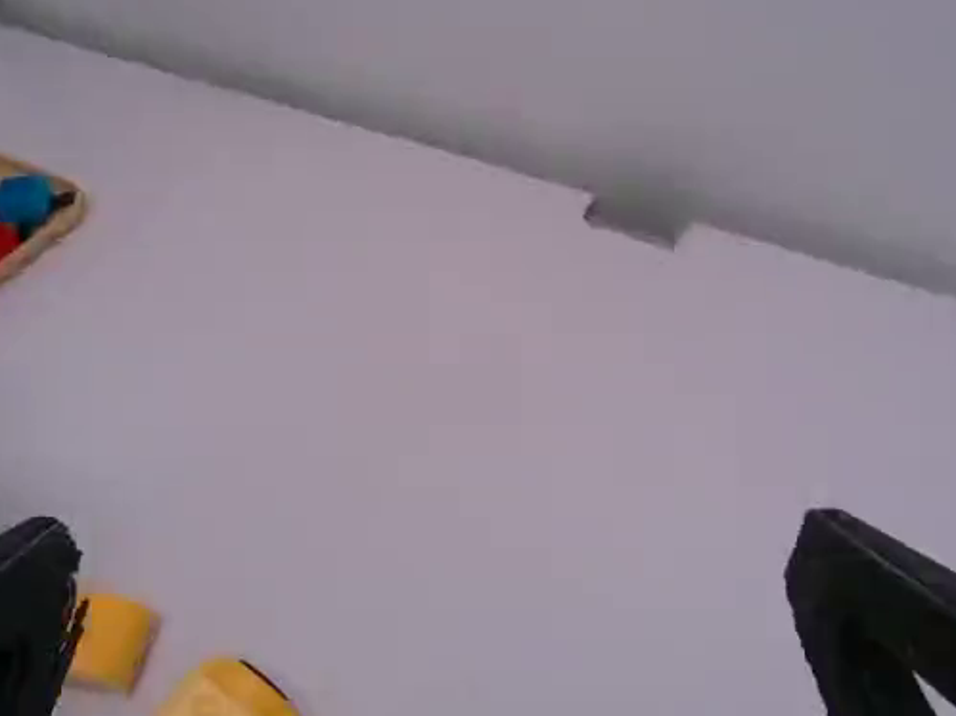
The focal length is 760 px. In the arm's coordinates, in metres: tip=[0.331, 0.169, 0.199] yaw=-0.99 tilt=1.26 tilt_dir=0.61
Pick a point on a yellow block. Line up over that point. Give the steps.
Yellow block: at (119, 626)
Going straight down, the gripper lands: below the image
Gap right in the image ≈ -0.153 m
Gap up in the image ≈ 0.081 m
Image right, in the arm's axes = (cos(yaw), sin(yaw)) = (cos(-0.99), sin(-0.99)) = (0.549, -0.836)
Image up, in the arm's axes = (-sin(yaw), cos(yaw)) = (0.836, 0.549)
Move = gap right × image right + gap up × image up = -0.153 × (0.549, -0.836) + 0.081 × (0.836, 0.549) = (-0.016, 0.172) m
Target = tip + move = (0.331, 0.169) + (-0.016, 0.172) = (0.315, 0.341) m
Distance to move = √((-0.016)² + 0.172²) = 0.173 m
Already lined up (within 0.02 m)? 0.173 ≥ 0.02, so no
